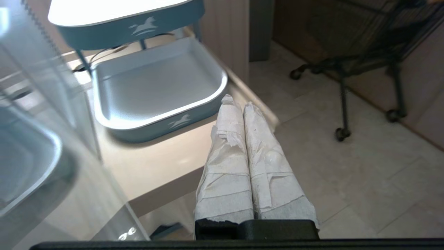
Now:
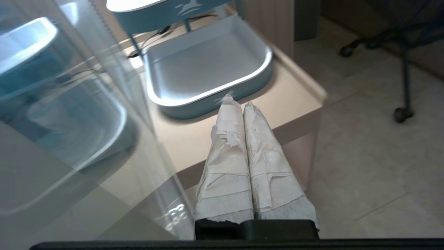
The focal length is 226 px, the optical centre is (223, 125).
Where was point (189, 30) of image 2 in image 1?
[144, 47]
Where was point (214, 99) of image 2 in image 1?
[169, 122]
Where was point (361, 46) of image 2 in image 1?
[307, 71]
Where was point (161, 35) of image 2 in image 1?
[113, 50]
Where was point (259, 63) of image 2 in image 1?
[216, 86]
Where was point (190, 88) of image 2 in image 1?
[144, 110]
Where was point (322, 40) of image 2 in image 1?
[274, 63]
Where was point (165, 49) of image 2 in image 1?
[118, 66]
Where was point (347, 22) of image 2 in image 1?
[295, 49]
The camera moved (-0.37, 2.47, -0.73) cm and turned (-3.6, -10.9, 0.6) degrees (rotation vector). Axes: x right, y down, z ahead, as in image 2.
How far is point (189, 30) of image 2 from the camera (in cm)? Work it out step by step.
In image 1: (144, 47)
Lens distortion: small
With the camera's turn undone = (144, 47) rotated by (3.6, 10.9, -0.6) degrees = (188, 35)
Parallax in y = 35 - 30 = 5 px, too small to triangulate
Depth by eye: about 78.4 cm
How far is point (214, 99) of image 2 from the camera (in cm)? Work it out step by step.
In image 1: (169, 122)
Lens distortion: small
With the camera's turn undone = (169, 122) rotated by (3.6, 10.9, -0.6) degrees = (213, 108)
Parallax in y = 108 - 99 = 9 px, too small to triangulate
Depth by eye: about 56.4 cm
